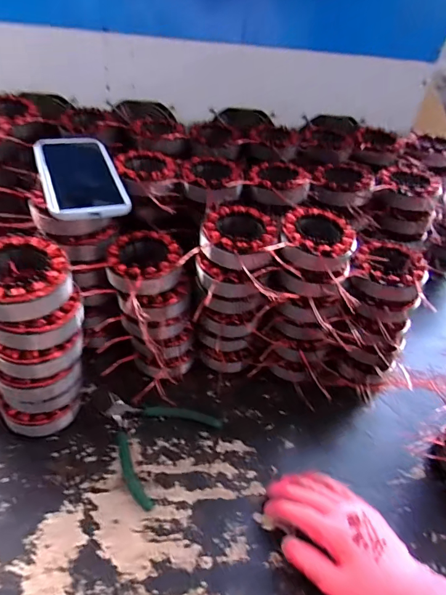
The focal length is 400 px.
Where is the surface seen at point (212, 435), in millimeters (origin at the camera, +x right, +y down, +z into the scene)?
(-13, 172, 504)

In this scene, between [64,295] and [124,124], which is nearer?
[64,295]

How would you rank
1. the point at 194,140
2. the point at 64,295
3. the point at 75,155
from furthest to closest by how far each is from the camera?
the point at 194,140, the point at 75,155, the point at 64,295

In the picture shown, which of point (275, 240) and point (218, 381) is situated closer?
point (275, 240)

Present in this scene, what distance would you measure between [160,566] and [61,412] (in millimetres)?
198

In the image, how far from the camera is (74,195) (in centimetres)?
43.6

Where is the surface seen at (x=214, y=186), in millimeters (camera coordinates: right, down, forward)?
(-11, -143, 520)

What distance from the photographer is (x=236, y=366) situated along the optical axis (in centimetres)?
55.8

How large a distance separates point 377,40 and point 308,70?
0.112 m

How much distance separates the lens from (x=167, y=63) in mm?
655

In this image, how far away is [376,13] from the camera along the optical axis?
615 millimetres

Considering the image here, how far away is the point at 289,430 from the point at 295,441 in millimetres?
14

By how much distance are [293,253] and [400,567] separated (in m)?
0.314

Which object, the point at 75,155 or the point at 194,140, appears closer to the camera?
the point at 75,155

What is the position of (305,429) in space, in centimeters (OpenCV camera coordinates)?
(10.7, 17.1, 52.3)

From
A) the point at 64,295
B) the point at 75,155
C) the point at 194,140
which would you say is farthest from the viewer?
the point at 194,140

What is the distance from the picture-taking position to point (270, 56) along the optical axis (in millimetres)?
659

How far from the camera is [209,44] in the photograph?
0.642m

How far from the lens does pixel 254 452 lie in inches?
19.48

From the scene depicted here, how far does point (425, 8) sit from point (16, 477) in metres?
0.830

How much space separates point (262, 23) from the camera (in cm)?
62.1

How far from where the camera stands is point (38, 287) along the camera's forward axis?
352 mm

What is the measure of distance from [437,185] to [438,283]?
195mm
